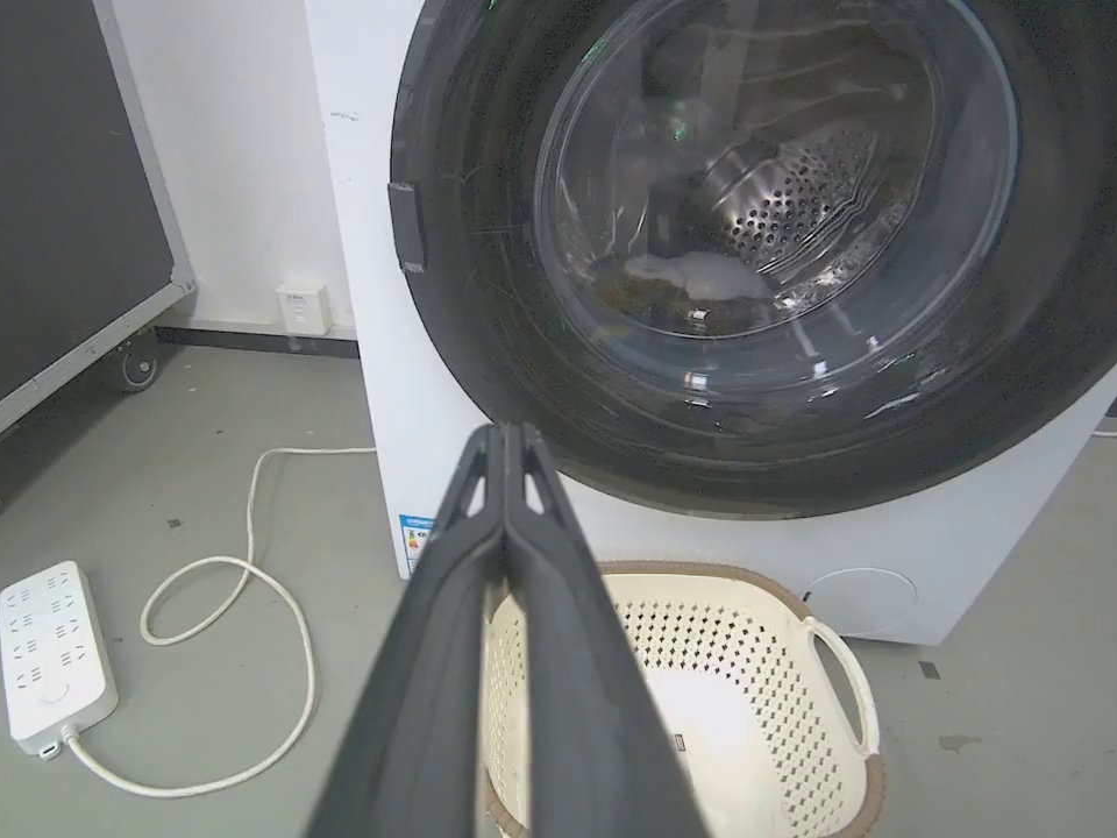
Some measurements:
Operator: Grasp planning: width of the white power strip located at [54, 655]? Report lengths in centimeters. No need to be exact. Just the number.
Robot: 11
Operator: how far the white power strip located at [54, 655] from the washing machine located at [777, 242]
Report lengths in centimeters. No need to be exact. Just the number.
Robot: 84
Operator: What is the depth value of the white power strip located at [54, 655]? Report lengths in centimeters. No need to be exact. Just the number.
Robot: 62
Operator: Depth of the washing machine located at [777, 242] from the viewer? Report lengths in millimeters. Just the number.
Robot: 433
